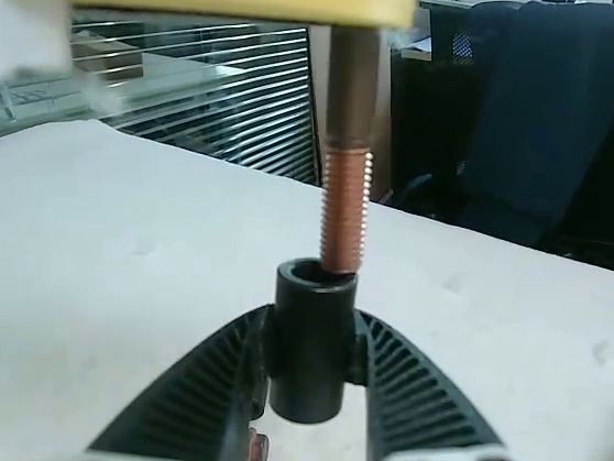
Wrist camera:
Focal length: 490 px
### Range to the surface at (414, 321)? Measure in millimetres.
~368 mm

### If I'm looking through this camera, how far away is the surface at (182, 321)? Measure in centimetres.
~36.4 cm

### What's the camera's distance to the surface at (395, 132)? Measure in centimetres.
~159.6 cm

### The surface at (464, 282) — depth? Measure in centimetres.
~41.8 cm

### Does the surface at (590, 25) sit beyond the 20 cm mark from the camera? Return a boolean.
true

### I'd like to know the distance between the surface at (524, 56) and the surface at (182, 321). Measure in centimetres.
~39.1 cm

